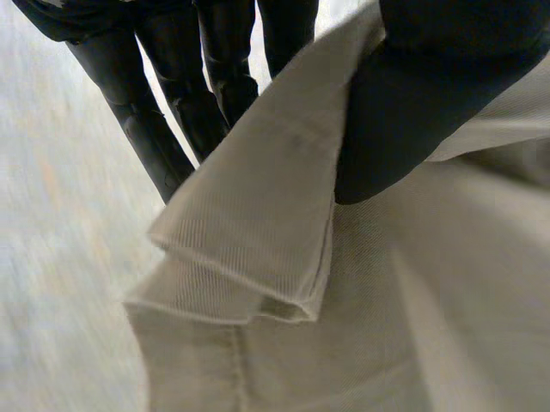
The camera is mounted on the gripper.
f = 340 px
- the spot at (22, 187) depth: 63.4cm.
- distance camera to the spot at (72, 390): 60.0cm.
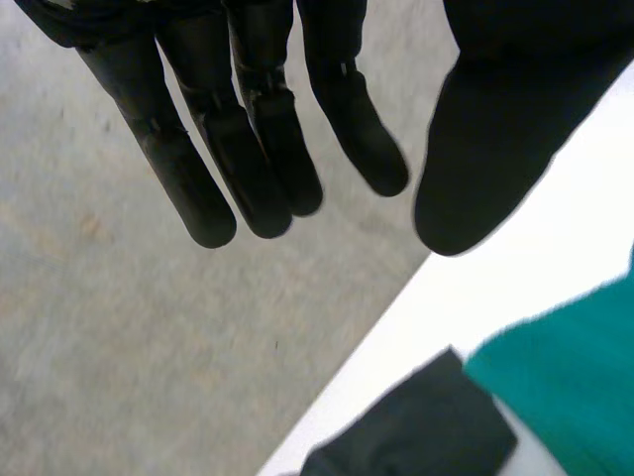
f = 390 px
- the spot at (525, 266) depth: 39.6cm.
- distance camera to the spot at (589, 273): 31.7cm.
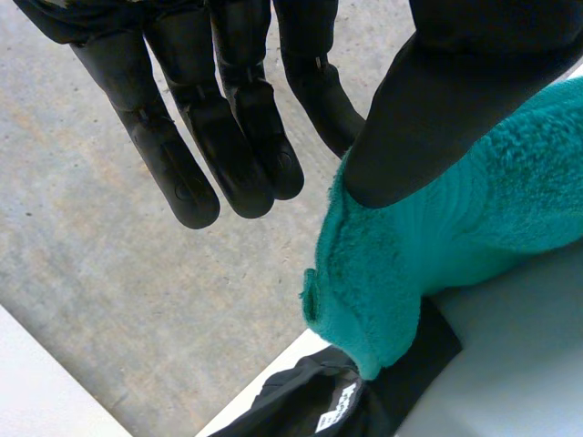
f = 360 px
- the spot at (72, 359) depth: 59.5cm.
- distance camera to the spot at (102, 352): 60.3cm.
